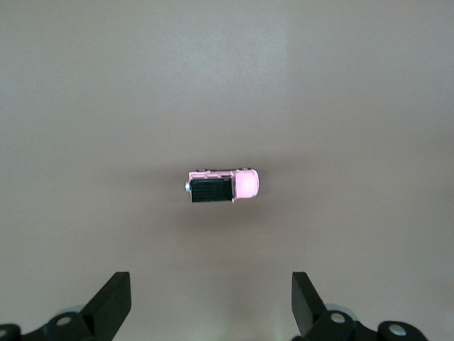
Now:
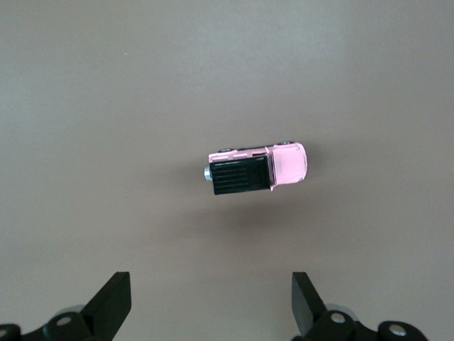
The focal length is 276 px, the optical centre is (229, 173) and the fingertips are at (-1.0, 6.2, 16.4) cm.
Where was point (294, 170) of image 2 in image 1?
[249, 189]
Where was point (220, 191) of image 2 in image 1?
[196, 200]
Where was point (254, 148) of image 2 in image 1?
[222, 170]
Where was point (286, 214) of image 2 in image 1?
[242, 219]
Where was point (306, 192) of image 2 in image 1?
[257, 203]
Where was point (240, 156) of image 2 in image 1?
[212, 176]
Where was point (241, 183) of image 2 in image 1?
[212, 195]
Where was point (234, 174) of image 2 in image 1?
[207, 189]
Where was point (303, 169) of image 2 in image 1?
[256, 188]
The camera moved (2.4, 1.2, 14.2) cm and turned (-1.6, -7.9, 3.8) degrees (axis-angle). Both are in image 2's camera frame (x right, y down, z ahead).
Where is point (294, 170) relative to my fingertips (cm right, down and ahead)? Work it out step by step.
Match in image 1: (249, 189)
Lens distortion: small
With the camera's turn undone = (249, 189) rotated by (1.6, 7.9, -3.8) degrees = (289, 179)
Parallax in y = 179 - 170 = 9 px, too small to triangulate
Depth ~ 34.9 cm
Right of the camera = (x - centre x) * depth / focal length = (294 - 229) * 34.9 / 276 = 8.2 cm
Down from the camera = (y - centre y) * depth / focal length = (170 - 173) * 34.9 / 276 = -0.4 cm
From the fingertips = (right, down, depth) - fingertips = (8.2, -0.4, 34.9) - (-1.0, 6.2, 16.4) = (9.2, -6.6, 18.5) cm
Between the fingers? no
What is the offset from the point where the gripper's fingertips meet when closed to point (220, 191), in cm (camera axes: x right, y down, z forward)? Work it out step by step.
Match in image 1: (196, 200)
Lens distortion: small
With the camera's turn undone = (196, 200) rotated by (1.6, 7.9, -3.8) degrees = (236, 193)
Parallax in x = 236 - 220 = 16 px
Pixels from centre = 236 - 229 = 7 px
Depth = (focal length * move right - pixels from centre * move ahead) / parallax = (276 * 2.4 - 7 * 14.2) / 16 = (662.4 - 99.4) / 16 = 563 / 16 = 35.2 cm
Right of the camera = (x - centre x) * depth / focal length = (220 - 229) * 35.2 / 276 = -1.1 cm
Down from the camera = (y - centre y) * depth / focal length = (191 - 173) * 35.2 / 276 = 2.3 cm
From the fingertips = (right, down, depth) - fingertips = (-1.1, 2.3, 35.2) - (-1.0, 6.2, 16.4) = (-0.1, -3.9, 18.8) cm
Between the fingers? no
